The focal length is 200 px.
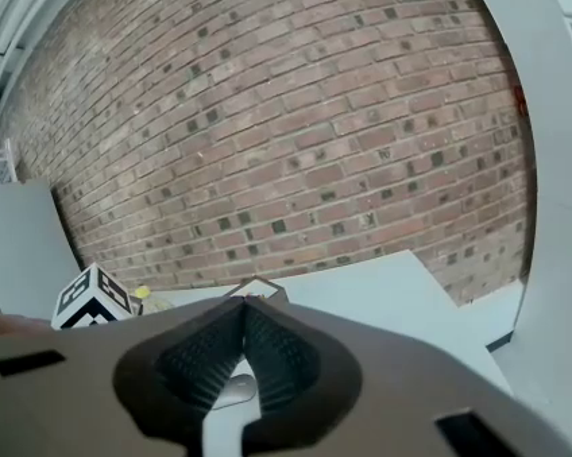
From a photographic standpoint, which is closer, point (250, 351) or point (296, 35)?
point (250, 351)

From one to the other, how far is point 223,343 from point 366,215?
60.8cm

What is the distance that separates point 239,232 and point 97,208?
0.73 meters

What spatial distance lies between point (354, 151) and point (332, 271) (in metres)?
0.37

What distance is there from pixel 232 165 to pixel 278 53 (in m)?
0.38

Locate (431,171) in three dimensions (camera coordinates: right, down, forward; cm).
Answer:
(45.0, -15.6, 56.4)

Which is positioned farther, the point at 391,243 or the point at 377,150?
the point at 391,243

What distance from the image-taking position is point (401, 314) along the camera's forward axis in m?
0.41

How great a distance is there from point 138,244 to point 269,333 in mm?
916

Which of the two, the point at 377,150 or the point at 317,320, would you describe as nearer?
the point at 317,320

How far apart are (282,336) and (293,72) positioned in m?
0.64

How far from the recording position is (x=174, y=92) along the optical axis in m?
0.53

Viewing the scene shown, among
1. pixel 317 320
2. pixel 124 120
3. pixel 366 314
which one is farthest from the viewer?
pixel 124 120

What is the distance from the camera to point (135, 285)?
844mm

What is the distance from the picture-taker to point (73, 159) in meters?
0.65

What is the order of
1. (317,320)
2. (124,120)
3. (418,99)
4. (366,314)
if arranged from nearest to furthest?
(317,320)
(366,314)
(418,99)
(124,120)

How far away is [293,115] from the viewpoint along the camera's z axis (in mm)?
540

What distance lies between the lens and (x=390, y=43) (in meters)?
0.44

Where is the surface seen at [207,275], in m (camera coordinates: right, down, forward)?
(-0.302, 0.192, 0.762)

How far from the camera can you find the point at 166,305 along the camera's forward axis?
1.413 feet

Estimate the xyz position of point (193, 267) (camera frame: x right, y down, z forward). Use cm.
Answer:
(-35.7, 16.3, 75.6)

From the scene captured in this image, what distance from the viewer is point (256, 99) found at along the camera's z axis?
0.53 metres

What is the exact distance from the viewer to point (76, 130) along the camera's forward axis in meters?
0.59
